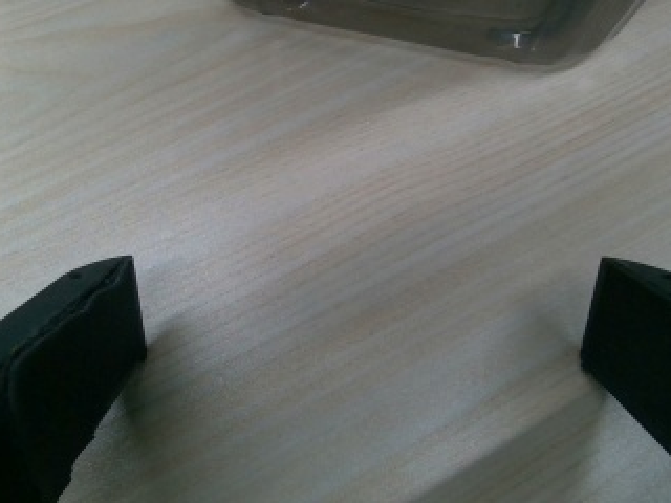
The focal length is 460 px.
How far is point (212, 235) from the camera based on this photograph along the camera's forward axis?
114 mm

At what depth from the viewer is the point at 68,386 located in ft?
0.211

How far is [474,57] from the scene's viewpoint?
0.140 m

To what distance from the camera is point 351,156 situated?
4.90 inches

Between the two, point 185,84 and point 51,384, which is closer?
point 51,384

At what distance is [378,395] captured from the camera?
0.099m

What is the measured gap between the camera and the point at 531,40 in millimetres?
139

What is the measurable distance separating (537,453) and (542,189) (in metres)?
0.065

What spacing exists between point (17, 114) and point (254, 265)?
0.086 m

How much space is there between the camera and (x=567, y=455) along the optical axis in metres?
0.095

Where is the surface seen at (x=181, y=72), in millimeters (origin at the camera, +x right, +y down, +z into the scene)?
(-47, -54, 136)

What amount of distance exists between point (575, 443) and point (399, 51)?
116 mm

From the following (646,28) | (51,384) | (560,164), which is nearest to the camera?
(51,384)

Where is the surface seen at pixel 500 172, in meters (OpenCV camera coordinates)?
(0.044, -0.021, 0.123)

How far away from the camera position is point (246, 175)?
0.399ft

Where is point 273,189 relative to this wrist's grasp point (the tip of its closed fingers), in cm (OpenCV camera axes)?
(-2.2, -2.4, 0.6)

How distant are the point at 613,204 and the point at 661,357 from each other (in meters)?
0.064

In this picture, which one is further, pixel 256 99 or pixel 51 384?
pixel 256 99

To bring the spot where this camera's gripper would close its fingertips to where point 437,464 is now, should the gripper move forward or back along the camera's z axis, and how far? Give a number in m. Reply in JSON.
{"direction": "back", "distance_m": 0.020}

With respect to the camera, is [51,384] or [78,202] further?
[78,202]

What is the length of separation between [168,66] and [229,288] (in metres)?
0.076

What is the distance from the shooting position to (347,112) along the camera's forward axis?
131 millimetres

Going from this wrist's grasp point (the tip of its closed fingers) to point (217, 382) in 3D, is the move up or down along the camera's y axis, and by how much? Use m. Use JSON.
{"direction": "down", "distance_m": 0.021}

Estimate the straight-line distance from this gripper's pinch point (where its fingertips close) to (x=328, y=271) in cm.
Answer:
0.9

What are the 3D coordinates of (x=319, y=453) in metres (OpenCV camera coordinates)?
(-0.003, 0.042, 0.094)

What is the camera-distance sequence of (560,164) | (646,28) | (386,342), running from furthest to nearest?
(646,28)
(560,164)
(386,342)

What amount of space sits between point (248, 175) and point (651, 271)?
0.299ft
